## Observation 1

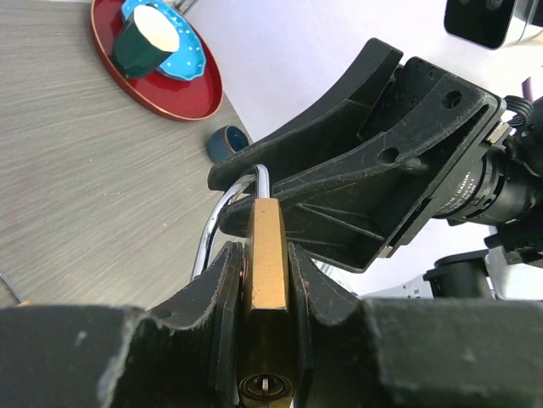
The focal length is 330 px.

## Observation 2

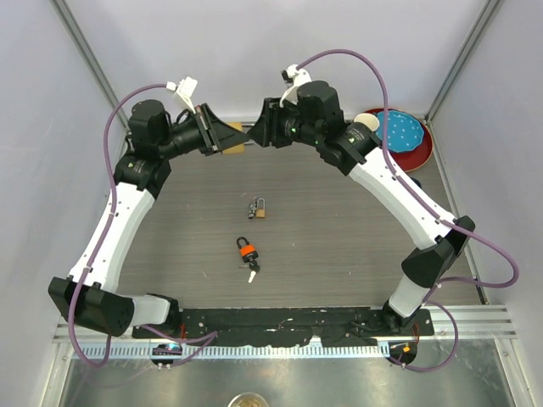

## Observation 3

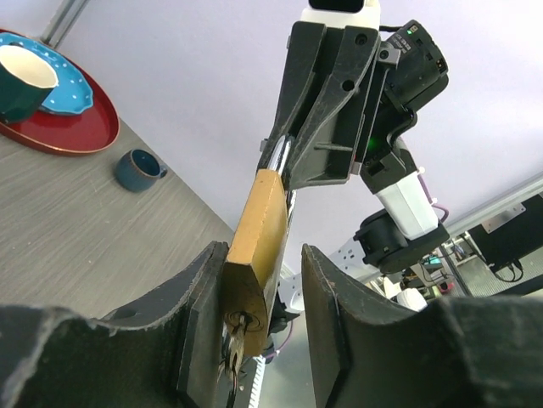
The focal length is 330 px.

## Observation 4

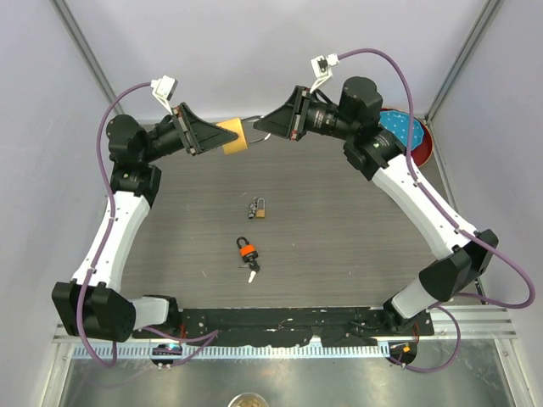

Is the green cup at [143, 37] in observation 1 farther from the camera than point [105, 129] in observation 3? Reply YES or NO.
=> NO.
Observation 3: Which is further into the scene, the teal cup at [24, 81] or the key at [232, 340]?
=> The teal cup.
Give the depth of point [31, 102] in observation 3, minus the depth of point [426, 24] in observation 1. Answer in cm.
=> -9.7 centimeters.
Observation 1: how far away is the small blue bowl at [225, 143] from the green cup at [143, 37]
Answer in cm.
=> 23.8 centimeters.
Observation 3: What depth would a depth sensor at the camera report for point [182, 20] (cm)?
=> 75.2 centimeters.
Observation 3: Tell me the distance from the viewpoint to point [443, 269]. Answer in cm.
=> 108.1 centimeters.
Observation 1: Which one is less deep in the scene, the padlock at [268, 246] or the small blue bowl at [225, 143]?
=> The padlock.
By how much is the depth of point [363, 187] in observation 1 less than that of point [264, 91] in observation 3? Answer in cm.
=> 63.8 centimeters.
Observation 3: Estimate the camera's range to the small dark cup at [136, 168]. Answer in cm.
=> 68.0 centimeters.
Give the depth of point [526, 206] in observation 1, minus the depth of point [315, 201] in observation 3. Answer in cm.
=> -70.0 centimeters.
